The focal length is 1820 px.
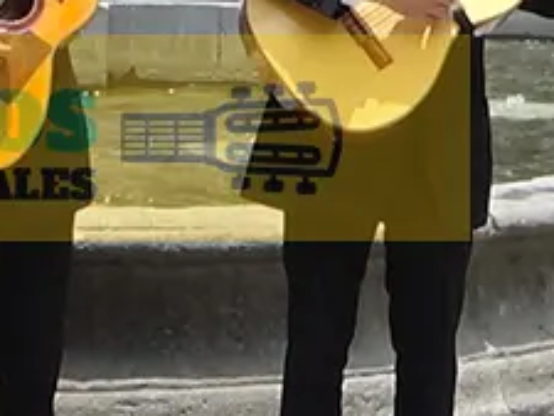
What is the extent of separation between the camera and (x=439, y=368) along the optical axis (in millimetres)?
4521

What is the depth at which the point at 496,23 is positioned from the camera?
4198mm

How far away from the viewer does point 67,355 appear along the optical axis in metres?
5.28

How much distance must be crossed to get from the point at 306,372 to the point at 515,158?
4.28 meters

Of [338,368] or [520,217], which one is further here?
[520,217]

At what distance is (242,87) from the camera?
10.2 metres

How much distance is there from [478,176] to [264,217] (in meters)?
1.06

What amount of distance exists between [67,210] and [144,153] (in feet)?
10.9

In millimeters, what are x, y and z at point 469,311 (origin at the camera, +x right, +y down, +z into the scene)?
(593, 320, 5797)

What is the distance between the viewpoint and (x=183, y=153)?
7.93m

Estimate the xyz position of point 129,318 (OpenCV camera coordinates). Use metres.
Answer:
(-0.43, 0.32, 5.30)

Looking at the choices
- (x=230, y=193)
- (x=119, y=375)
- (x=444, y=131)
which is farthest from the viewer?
(x=230, y=193)

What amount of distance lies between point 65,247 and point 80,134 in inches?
10.9

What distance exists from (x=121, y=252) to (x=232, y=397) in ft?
1.75

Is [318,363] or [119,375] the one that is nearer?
[318,363]

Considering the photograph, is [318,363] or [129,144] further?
[129,144]

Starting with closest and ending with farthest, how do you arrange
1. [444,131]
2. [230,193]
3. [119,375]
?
[444,131] < [119,375] < [230,193]

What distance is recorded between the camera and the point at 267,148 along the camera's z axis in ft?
14.4

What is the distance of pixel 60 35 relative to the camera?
13.4 feet

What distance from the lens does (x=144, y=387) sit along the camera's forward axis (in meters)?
5.26

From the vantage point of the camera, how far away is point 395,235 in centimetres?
443

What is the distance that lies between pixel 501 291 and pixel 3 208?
2.09 meters

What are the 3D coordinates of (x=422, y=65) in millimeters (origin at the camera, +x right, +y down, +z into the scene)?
(320, -318, 4096)
